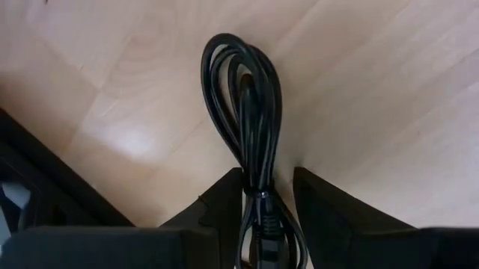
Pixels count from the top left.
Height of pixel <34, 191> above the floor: 25 mm.
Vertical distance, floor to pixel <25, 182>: 24 mm.
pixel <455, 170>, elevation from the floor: 0 mm.
